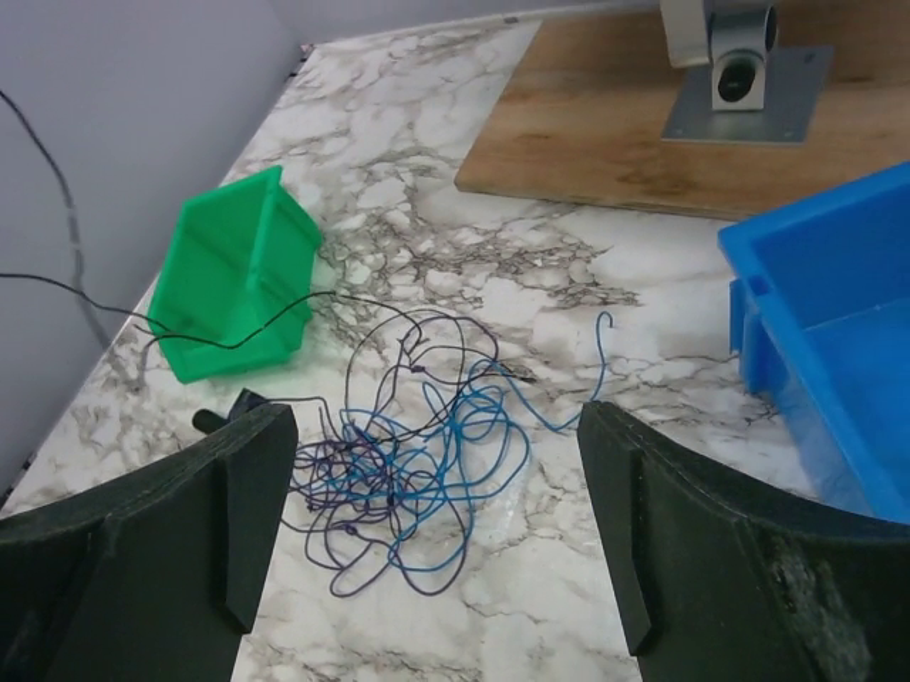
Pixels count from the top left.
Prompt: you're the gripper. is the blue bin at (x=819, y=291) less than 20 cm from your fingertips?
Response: no

